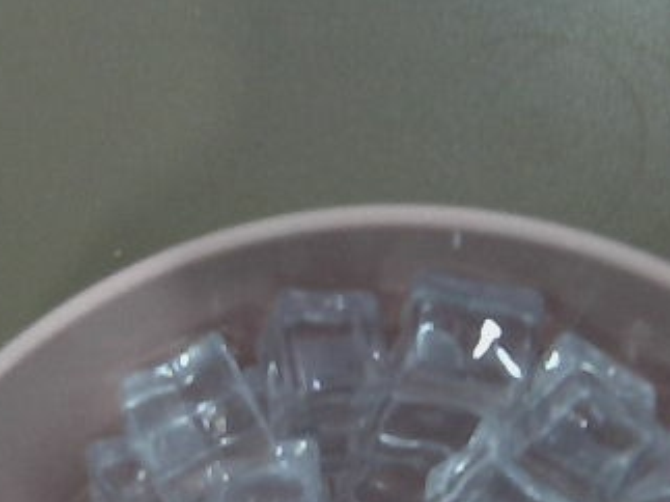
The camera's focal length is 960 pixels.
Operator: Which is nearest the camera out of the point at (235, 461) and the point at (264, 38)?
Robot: point at (235, 461)
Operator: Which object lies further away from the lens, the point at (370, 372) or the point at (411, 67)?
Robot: point at (411, 67)
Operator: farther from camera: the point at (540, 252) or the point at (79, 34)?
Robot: point at (79, 34)
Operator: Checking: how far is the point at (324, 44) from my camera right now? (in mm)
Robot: 269
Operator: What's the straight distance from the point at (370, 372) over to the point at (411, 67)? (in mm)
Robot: 113
